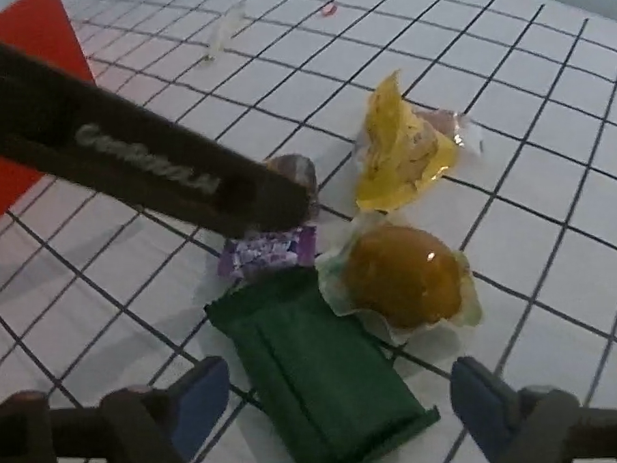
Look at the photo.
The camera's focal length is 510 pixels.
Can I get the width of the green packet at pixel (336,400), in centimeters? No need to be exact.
5

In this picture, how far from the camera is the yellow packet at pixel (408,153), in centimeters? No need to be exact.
23

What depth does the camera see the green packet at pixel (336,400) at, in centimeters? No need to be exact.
17

